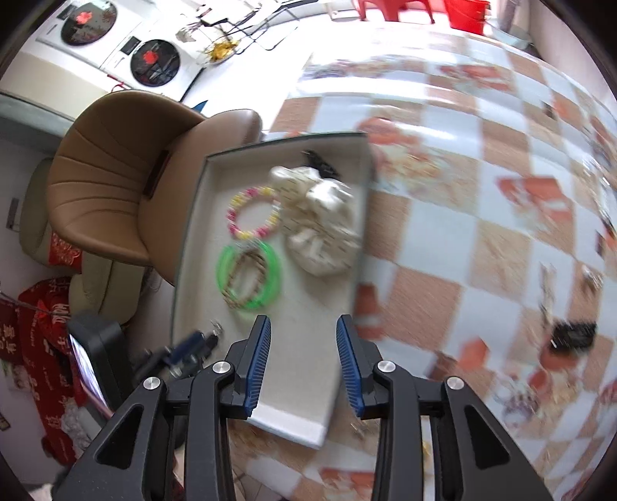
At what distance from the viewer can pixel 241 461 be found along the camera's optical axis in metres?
0.22

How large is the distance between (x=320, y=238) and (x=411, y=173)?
0.11 meters

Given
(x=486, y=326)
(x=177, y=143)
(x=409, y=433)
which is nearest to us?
(x=409, y=433)

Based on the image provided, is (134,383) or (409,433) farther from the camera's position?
(134,383)

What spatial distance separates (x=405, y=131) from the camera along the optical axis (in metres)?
0.21

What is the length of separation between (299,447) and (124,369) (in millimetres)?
199

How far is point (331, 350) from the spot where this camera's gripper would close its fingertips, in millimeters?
92

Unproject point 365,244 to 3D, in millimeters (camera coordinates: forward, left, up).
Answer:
(211, -58, 17)

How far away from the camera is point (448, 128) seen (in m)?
0.19

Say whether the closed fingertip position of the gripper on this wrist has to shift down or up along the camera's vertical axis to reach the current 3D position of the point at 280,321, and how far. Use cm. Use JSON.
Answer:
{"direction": "down", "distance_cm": 2.2}

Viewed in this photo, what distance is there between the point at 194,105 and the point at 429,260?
2025 millimetres

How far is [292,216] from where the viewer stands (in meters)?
0.21

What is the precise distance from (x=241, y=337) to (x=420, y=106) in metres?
0.33

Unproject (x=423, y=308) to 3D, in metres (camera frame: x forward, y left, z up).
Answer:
(0.182, -0.104, -0.039)

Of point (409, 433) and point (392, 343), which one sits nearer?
point (409, 433)

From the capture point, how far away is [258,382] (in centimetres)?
8.3

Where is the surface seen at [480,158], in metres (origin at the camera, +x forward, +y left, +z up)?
(0.170, -0.178, 0.105)

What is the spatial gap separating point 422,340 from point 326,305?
0.309 feet

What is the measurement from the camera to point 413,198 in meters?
0.20

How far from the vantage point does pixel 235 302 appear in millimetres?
234

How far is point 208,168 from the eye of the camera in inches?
10.84

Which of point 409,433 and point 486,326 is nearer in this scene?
point 409,433

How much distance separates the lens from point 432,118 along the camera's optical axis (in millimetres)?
195

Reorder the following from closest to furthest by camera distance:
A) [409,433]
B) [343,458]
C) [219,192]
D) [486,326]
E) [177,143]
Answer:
[409,433] → [486,326] → [343,458] → [219,192] → [177,143]

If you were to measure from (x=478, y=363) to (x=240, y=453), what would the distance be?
0.957 feet

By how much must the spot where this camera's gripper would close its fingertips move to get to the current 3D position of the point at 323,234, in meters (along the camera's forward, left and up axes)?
(0.071, -0.017, 0.060)

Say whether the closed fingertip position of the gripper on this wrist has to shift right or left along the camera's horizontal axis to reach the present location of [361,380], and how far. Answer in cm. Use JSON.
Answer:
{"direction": "right", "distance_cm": 1.9}
